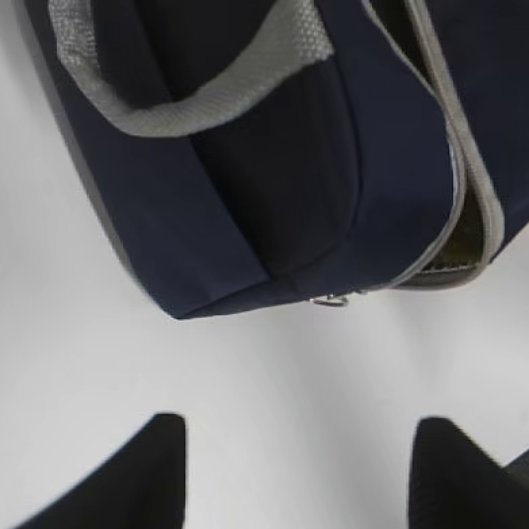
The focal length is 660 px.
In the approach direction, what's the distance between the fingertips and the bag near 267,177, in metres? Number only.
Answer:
0.123
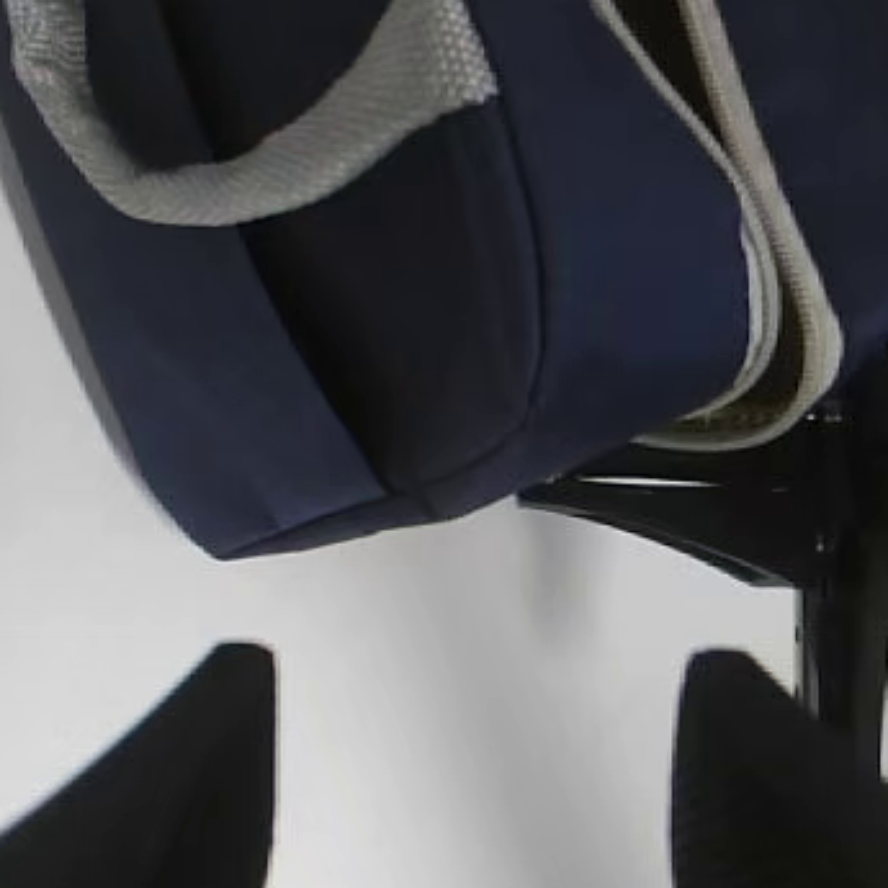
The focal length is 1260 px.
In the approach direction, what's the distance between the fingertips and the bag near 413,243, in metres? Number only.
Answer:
0.112
